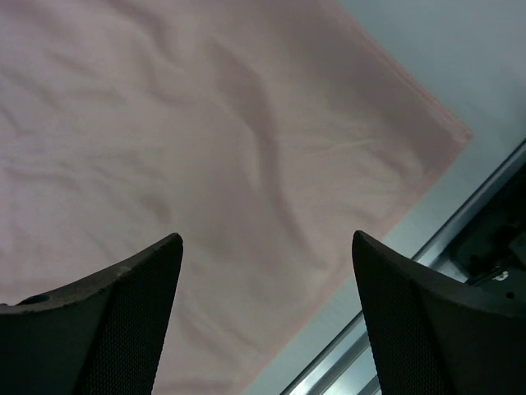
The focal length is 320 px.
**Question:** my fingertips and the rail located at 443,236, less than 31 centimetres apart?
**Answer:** Yep

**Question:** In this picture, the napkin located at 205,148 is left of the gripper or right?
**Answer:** Left

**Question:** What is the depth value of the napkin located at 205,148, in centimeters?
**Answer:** 22.8 centimetres

